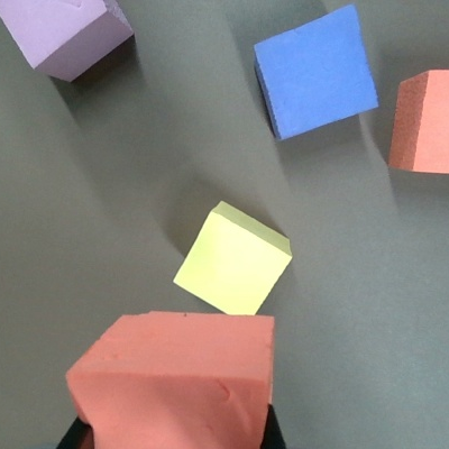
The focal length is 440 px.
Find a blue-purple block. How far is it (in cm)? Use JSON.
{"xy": [311, 67], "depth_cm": 26.2}
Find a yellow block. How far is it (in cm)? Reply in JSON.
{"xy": [231, 268], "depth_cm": 30.4}
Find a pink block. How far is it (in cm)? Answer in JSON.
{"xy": [62, 36], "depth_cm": 27.4}
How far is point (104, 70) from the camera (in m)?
0.334
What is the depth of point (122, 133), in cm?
34.6
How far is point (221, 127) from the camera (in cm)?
33.5
